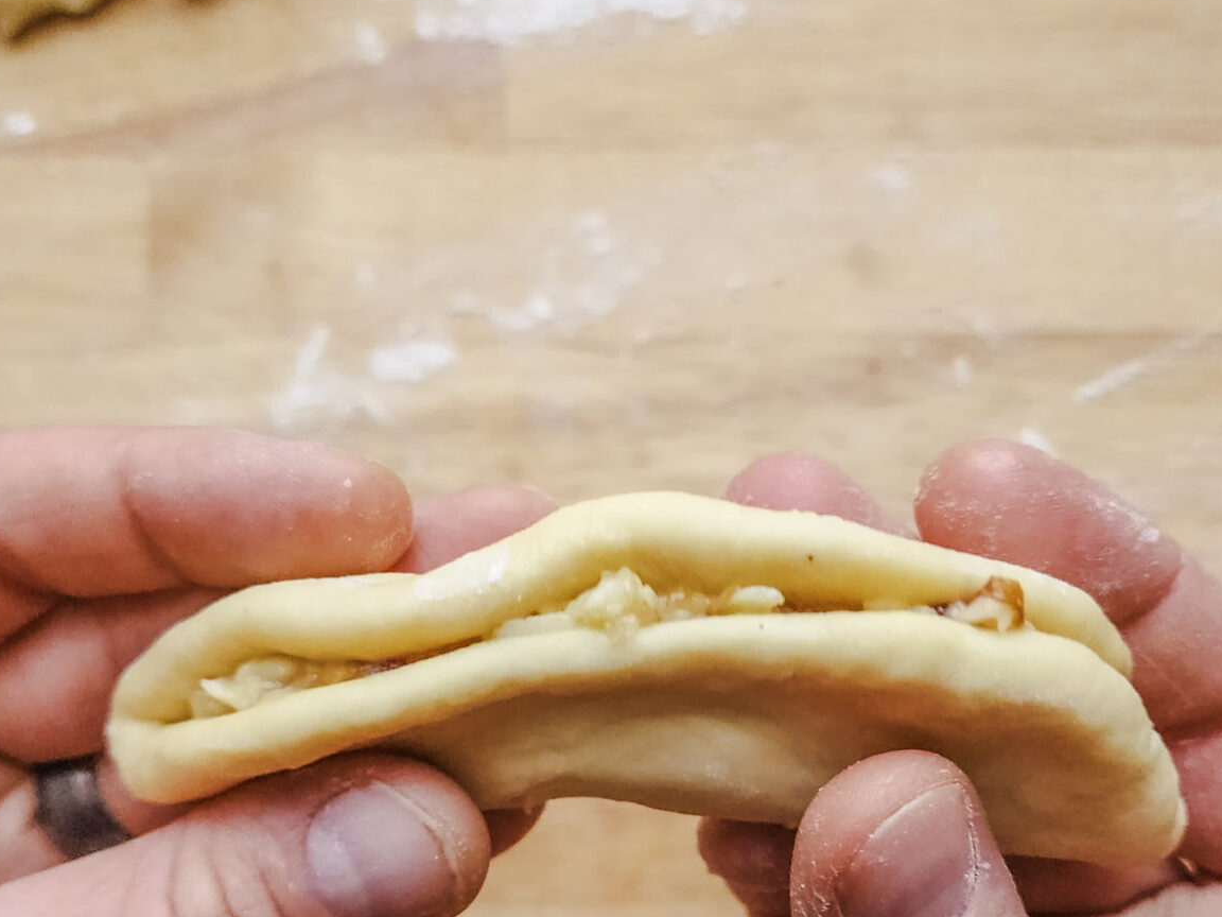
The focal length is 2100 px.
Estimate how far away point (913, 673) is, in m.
0.232
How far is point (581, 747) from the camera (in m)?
0.254
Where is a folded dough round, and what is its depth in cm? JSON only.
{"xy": [677, 672], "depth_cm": 23.4}
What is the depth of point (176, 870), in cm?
24.8
